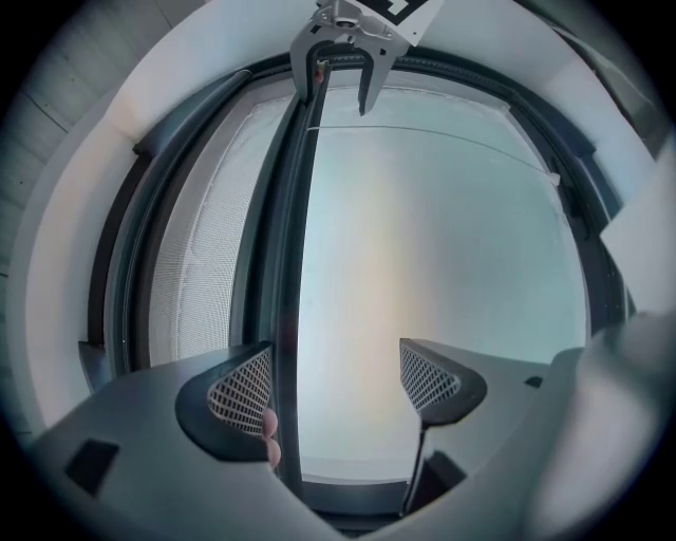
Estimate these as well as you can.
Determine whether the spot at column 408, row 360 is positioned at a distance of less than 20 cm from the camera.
yes
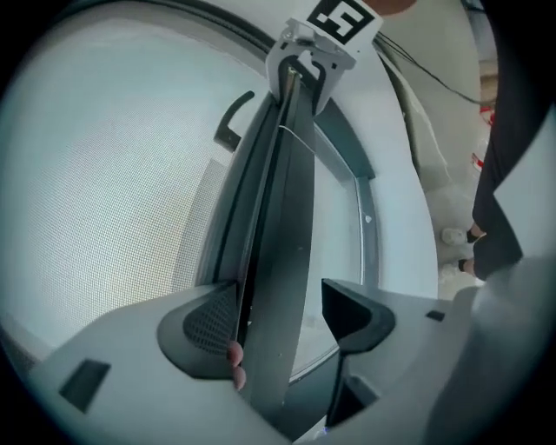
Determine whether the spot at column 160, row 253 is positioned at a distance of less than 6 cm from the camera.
no
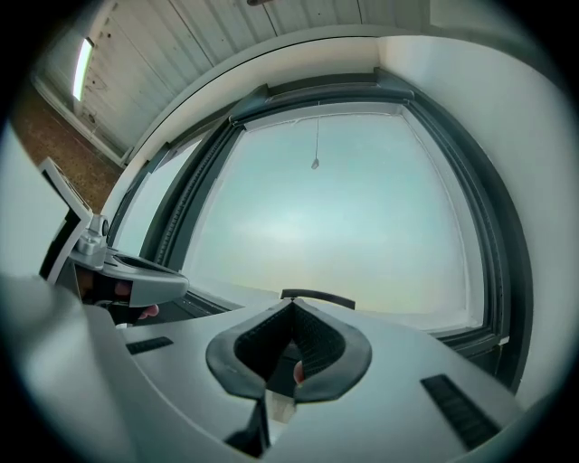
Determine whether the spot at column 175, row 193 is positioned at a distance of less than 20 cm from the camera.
no
